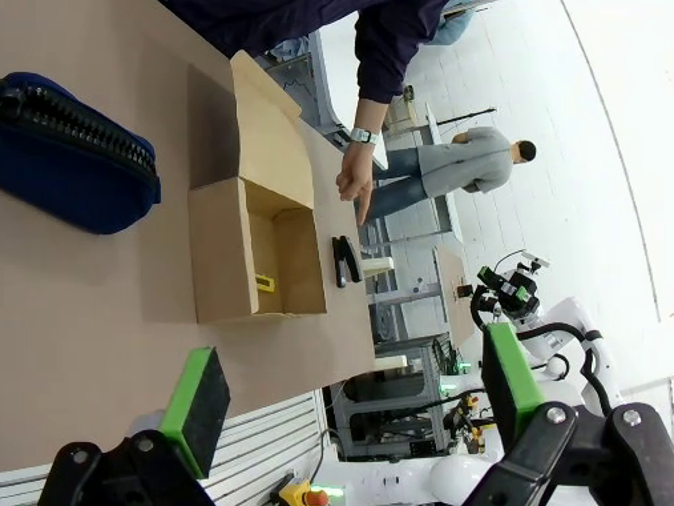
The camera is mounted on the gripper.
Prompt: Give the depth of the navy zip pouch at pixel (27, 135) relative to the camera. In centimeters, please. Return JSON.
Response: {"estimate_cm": 32.8}

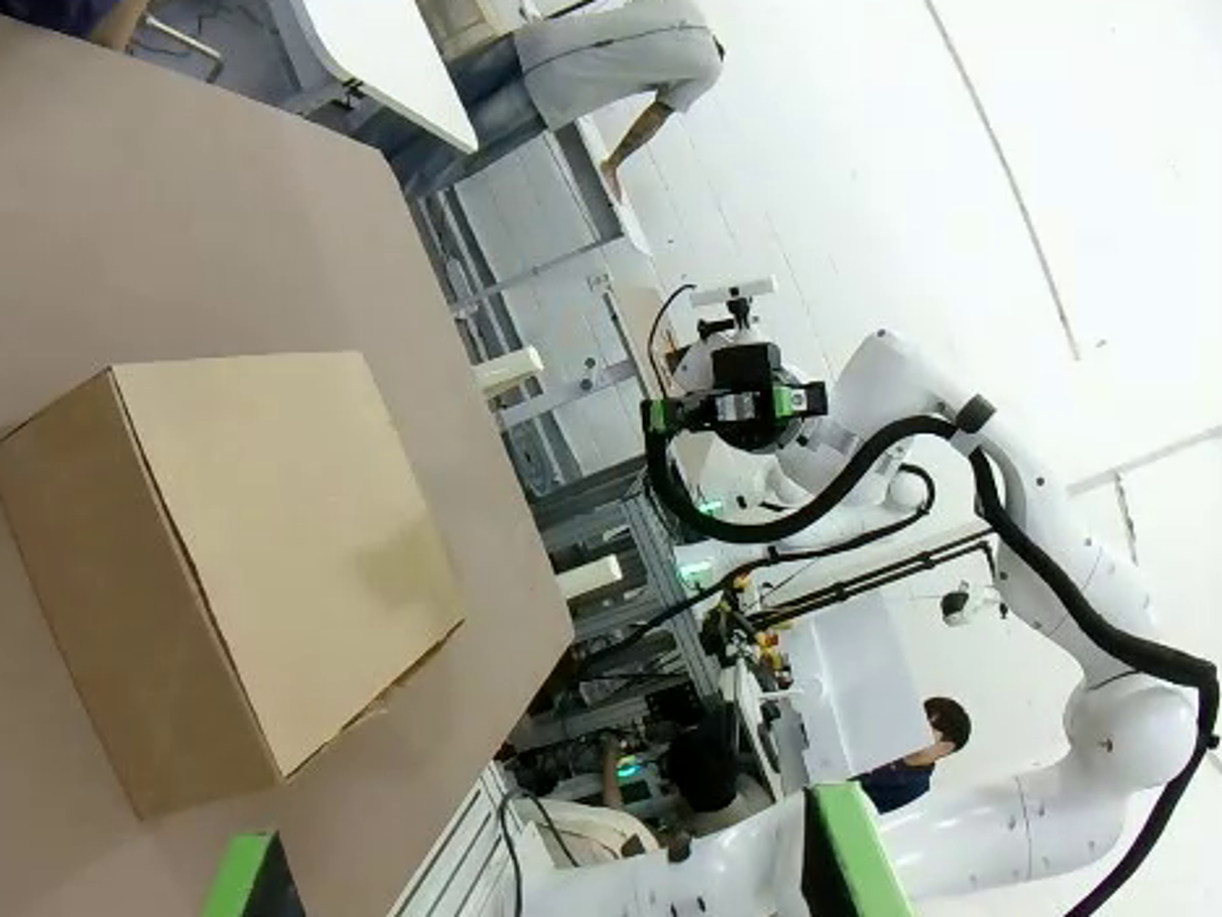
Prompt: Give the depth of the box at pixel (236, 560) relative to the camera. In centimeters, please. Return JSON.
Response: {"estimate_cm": 38.4}

